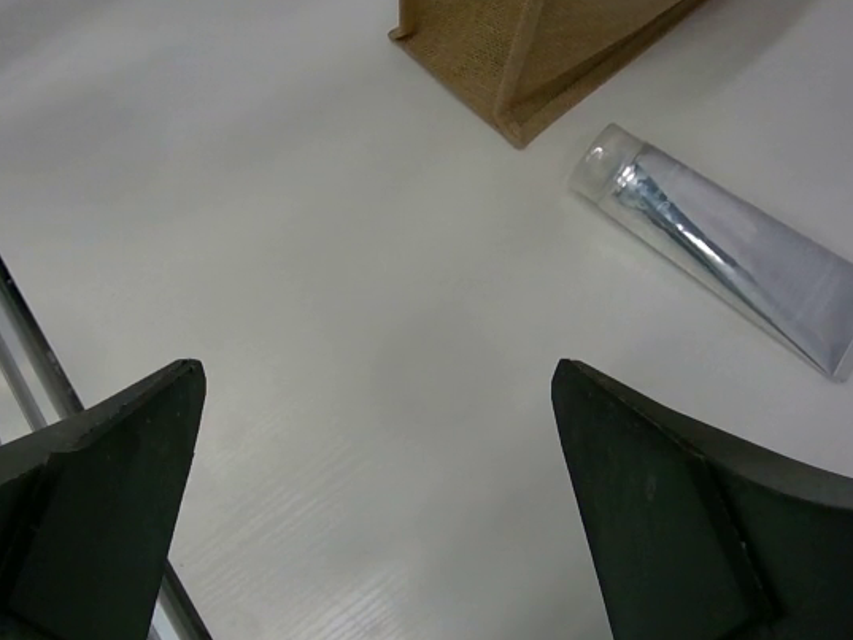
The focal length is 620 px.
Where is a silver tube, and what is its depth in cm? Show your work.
Pixel: (787, 283)
Edge pixels: (703, 283), (756, 210)
Apparent span = sqrt((756 - 703)^2 + (283 - 210)^2) = 90 px
True span ≈ 5.6 cm
Distance = focal length * true span / apparent span = 620 * 5.6 / 90 = 38.6 cm
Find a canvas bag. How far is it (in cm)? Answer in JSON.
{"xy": [529, 2], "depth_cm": 34.0}
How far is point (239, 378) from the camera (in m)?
0.398
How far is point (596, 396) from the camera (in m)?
0.120
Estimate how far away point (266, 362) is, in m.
0.400
